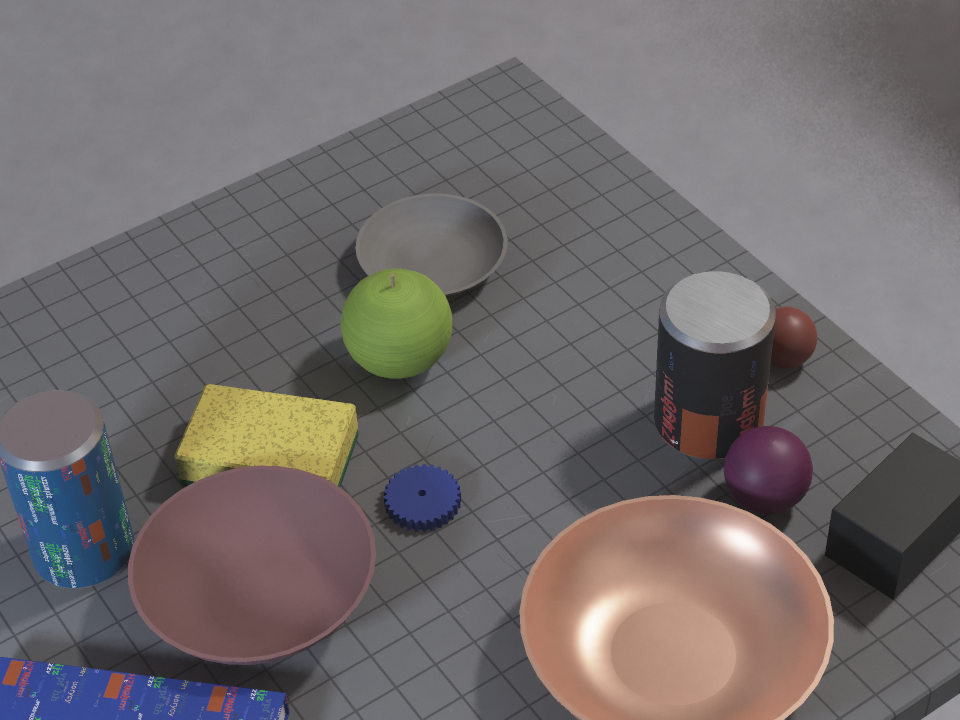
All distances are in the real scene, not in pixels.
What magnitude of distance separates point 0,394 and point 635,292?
0.458m

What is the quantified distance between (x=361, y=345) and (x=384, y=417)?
53 mm

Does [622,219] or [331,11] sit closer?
[622,219]

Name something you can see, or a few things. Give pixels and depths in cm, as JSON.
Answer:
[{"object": "ball", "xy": [768, 469], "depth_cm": 118.9}, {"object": "box", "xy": [898, 517], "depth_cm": 116.2}]

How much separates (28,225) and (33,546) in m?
1.483

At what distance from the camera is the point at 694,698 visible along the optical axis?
112.7cm

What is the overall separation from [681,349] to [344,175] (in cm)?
39.3

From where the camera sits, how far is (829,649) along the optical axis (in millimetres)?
1102

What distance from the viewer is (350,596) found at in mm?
1165

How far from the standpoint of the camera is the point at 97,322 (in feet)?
4.507

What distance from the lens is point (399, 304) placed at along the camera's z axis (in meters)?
1.277

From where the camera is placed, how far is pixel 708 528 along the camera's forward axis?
1.187m

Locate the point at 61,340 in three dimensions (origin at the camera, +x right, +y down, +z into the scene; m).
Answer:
(-0.301, -0.014, 1.362)

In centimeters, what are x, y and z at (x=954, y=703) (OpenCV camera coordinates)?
(50.4, 36.5, 200.7)

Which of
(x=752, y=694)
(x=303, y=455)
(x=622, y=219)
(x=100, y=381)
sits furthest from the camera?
(x=622, y=219)

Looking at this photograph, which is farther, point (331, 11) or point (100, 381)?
point (331, 11)

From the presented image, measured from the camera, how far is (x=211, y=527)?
121.5 cm

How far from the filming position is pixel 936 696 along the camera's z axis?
3.742 ft
